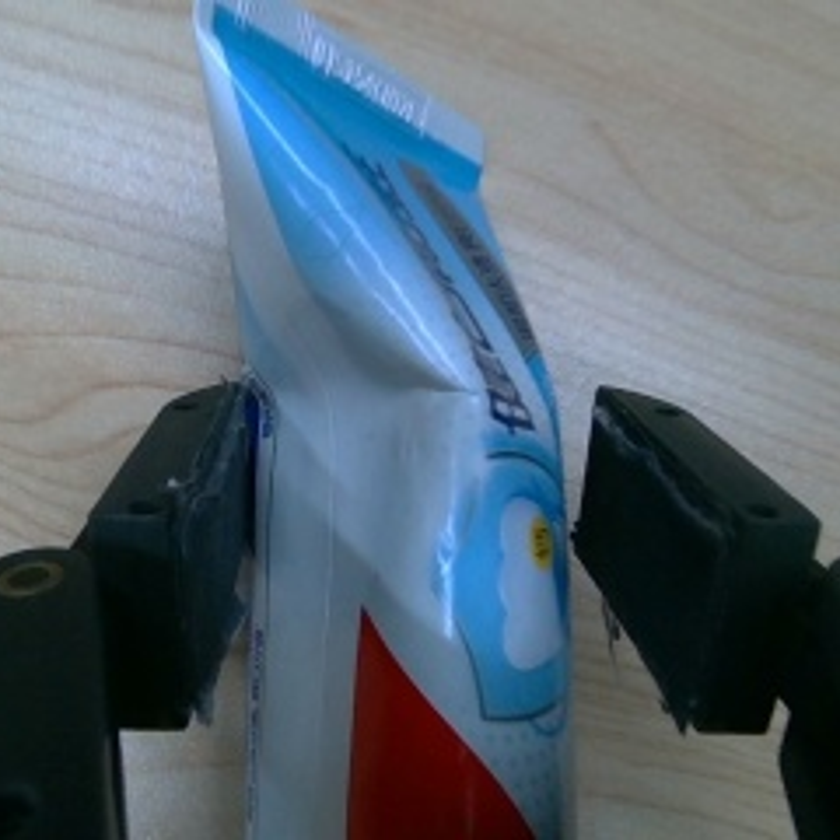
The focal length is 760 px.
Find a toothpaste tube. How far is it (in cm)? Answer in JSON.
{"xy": [411, 572], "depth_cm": 7.7}
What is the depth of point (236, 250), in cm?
7.6
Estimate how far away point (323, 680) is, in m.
0.085
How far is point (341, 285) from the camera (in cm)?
8.1
